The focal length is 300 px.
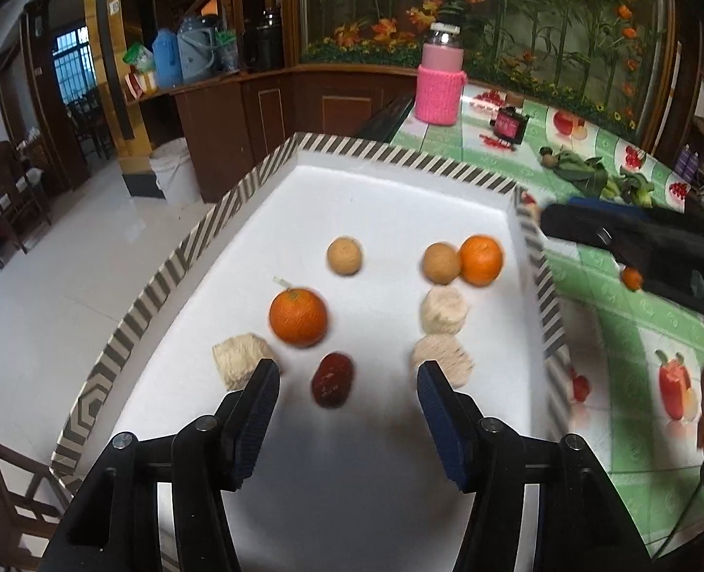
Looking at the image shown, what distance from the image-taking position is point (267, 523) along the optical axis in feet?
0.32

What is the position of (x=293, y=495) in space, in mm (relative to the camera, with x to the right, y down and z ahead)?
(-26, 94, 109)

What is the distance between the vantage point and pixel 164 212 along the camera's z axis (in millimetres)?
1576

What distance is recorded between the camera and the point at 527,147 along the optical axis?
17.14 inches

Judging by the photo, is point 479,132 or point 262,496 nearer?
point 262,496

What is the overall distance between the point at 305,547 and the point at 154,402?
10.8 centimetres

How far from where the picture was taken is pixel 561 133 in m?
0.48

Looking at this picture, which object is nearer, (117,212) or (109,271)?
(109,271)

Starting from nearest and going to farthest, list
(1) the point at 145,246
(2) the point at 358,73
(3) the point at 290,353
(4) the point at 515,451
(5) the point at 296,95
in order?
(4) the point at 515,451, (3) the point at 290,353, (2) the point at 358,73, (5) the point at 296,95, (1) the point at 145,246

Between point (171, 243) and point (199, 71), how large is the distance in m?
0.91

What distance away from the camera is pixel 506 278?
20.5cm

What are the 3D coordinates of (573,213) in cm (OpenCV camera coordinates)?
(10.0, -3.4, 10.6)

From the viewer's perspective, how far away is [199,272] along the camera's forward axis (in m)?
0.18

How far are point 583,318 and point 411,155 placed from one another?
21.0cm

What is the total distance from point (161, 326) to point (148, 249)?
1586mm

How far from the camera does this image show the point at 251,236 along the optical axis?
0.710 feet

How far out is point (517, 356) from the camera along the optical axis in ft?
0.53
